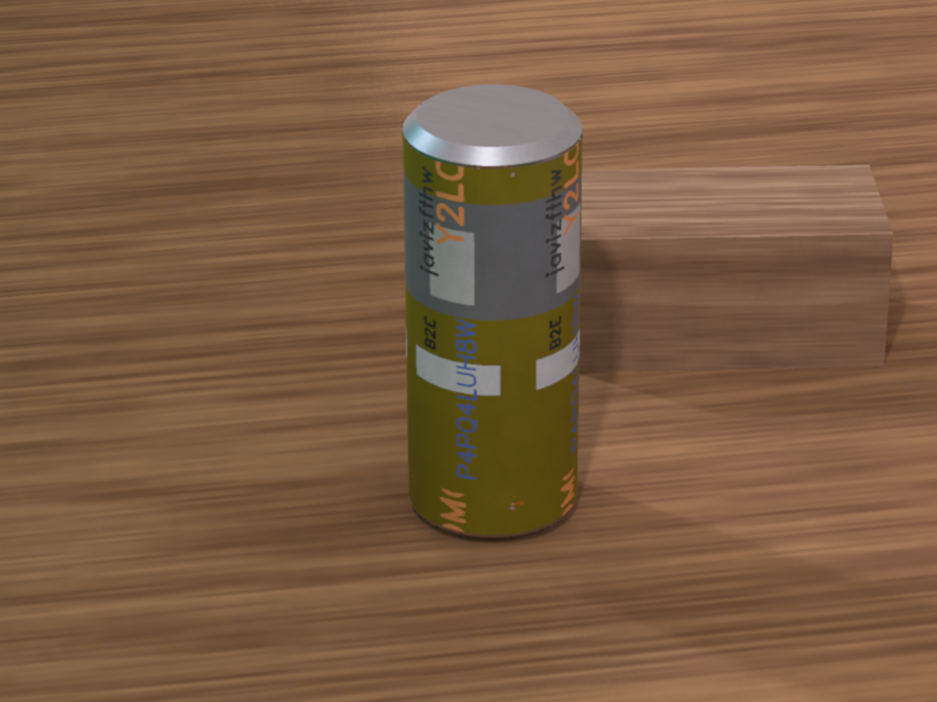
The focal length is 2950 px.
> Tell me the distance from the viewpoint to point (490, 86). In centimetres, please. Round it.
It's 89 cm away.
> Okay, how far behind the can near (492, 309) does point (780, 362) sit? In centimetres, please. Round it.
Approximately 14 cm.
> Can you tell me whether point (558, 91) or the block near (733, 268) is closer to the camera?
Closer: the block near (733, 268)
